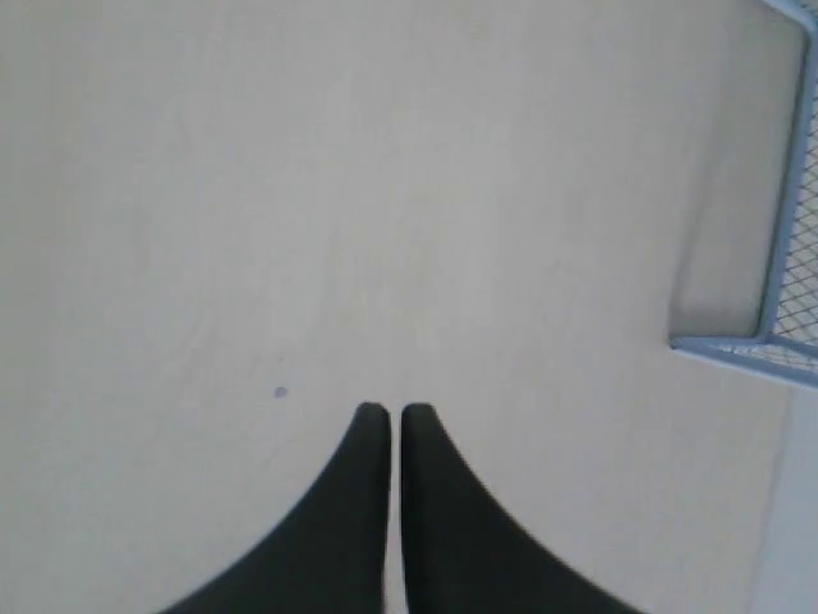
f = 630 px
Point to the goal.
<798, 296>
